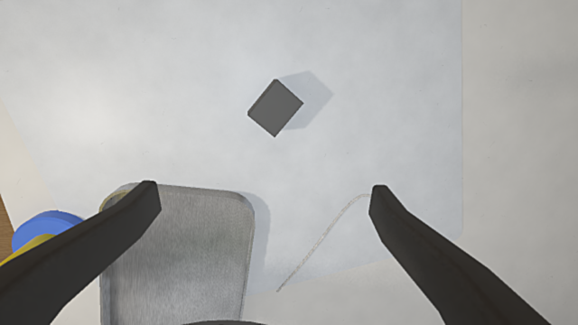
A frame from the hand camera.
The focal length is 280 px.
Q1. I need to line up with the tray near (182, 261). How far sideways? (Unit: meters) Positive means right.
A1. -0.143

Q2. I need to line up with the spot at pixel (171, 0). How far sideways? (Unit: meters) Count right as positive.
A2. -0.122

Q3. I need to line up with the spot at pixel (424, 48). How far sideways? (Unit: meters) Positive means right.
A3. +0.191

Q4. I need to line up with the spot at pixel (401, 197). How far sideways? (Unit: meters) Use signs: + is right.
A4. +0.184

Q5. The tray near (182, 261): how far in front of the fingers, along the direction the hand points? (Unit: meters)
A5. 0.197

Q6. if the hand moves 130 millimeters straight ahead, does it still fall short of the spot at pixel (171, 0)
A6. yes

